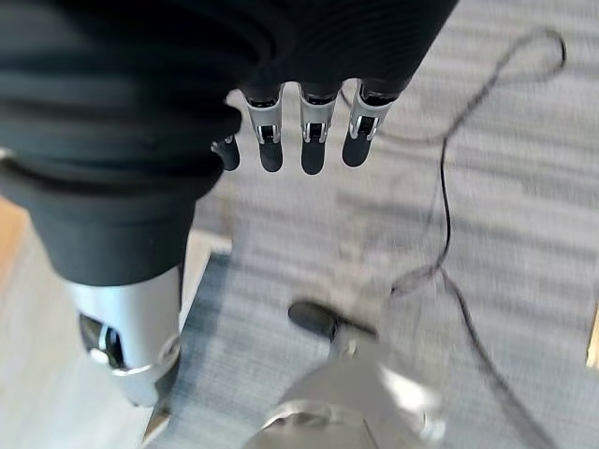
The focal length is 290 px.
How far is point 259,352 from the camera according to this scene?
23.75 inches

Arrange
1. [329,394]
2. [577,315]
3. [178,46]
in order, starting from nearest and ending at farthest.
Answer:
[178,46] < [329,394] < [577,315]

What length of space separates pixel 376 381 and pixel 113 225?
32.9 centimetres

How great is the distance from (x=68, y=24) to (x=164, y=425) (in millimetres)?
738

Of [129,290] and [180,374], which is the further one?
[180,374]

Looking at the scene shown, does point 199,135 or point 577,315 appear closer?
point 199,135

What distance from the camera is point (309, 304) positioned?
604 mm

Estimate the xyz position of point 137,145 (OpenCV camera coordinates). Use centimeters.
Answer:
(-2.4, -1.5, 4.8)

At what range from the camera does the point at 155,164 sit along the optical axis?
0.167 ft

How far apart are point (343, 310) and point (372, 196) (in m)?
0.242

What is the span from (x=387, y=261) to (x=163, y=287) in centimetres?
57.8

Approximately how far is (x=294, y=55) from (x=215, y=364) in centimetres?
64.2

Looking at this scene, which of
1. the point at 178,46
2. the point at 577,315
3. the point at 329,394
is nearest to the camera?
the point at 178,46

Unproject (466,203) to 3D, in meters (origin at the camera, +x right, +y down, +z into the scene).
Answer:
(0.360, -0.070, 0.590)

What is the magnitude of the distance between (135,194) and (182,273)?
29mm

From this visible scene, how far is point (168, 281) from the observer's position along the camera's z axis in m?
0.069

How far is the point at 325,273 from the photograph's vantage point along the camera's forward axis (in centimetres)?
61.0

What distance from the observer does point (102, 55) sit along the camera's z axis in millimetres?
41

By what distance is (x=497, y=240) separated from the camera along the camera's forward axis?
573 mm

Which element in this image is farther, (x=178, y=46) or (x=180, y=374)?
(x=180, y=374)

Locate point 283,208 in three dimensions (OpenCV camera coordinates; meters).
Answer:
(-0.005, -0.067, 0.645)

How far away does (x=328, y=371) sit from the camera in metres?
0.301

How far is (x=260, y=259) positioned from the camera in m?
0.636
